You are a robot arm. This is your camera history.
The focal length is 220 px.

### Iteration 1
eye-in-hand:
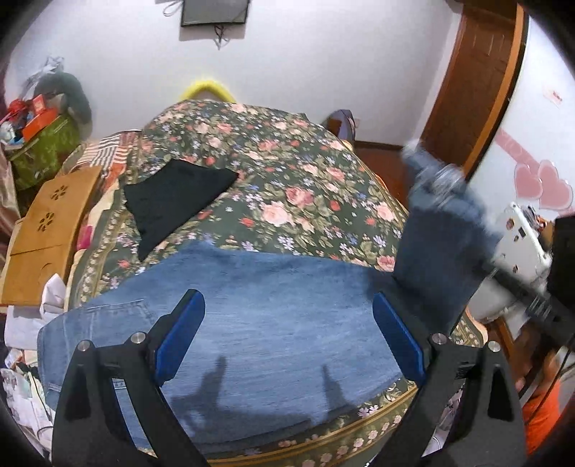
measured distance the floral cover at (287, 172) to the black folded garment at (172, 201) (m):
0.267
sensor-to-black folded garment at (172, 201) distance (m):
0.429

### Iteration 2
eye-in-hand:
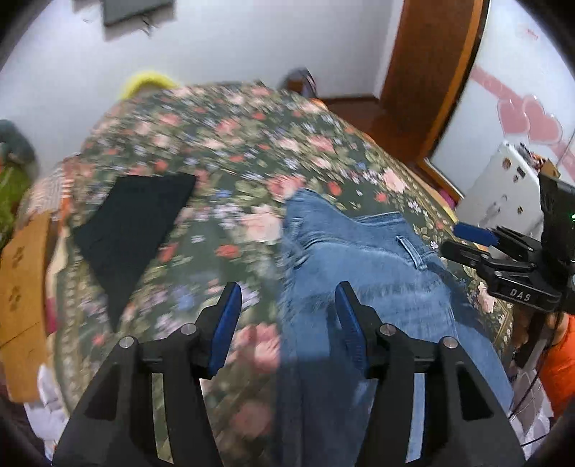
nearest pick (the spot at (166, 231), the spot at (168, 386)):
spot at (168, 386)
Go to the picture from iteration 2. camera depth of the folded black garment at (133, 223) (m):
0.303
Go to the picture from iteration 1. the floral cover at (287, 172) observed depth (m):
0.496
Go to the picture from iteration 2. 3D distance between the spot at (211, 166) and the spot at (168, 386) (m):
0.328
